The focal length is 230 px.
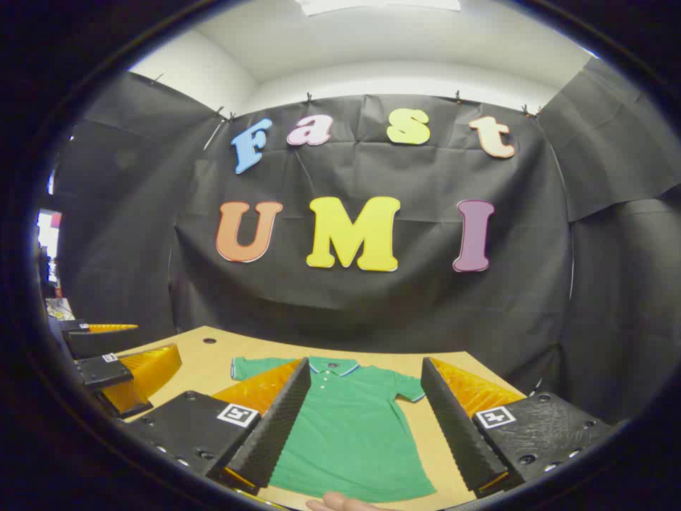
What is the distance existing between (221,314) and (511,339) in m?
1.214

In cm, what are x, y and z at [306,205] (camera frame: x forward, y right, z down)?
(90.4, -14.1, -23.1)

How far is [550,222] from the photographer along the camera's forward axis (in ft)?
2.015

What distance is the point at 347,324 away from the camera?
0.827 metres

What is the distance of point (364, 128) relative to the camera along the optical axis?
0.869 metres

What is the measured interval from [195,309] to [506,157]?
1.634 metres

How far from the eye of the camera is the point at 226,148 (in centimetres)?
100.4

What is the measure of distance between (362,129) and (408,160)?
0.279 m

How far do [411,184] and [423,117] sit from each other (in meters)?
0.429

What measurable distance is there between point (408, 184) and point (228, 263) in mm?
818

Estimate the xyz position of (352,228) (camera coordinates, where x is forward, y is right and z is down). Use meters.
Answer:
(0.845, 0.043, -0.113)

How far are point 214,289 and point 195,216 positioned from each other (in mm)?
414

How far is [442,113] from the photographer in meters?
0.794

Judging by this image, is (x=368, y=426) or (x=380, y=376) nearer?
(x=368, y=426)

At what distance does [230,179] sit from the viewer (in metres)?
0.976

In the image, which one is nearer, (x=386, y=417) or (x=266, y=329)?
(x=386, y=417)

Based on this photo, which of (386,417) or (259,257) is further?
(259,257)

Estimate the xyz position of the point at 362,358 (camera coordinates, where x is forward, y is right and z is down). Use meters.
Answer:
(0.710, 0.069, 0.406)

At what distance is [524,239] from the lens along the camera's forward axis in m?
0.658

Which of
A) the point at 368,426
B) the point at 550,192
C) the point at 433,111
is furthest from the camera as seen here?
the point at 433,111

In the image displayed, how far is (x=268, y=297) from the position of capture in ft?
2.843

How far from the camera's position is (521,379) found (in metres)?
0.564

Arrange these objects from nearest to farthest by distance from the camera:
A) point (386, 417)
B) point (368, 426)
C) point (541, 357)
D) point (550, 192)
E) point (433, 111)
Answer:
point (368, 426)
point (386, 417)
point (541, 357)
point (550, 192)
point (433, 111)
